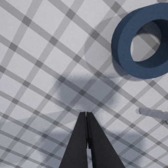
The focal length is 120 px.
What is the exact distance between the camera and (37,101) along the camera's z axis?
12.2 cm

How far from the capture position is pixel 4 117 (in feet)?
0.42

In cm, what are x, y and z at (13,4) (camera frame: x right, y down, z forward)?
(-5.1, -5.7, 8.8)

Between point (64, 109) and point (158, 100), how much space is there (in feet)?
0.31

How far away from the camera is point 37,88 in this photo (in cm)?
11.7

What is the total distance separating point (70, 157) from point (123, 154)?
11.6cm

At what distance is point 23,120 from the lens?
0.13 meters

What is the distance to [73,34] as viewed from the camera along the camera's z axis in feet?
0.32

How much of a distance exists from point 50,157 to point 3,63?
128 millimetres

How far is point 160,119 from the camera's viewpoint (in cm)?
13.9

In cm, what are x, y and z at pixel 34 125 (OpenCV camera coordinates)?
(-5.5, 4.5, 13.5)

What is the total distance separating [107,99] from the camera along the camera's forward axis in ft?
0.41

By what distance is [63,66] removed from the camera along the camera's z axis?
0.356ft

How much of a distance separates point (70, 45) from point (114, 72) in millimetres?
46

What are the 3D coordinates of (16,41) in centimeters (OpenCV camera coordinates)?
(-5.5, -3.4, 9.8)

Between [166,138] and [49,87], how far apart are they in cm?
14.9

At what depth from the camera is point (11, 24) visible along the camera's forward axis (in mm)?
93
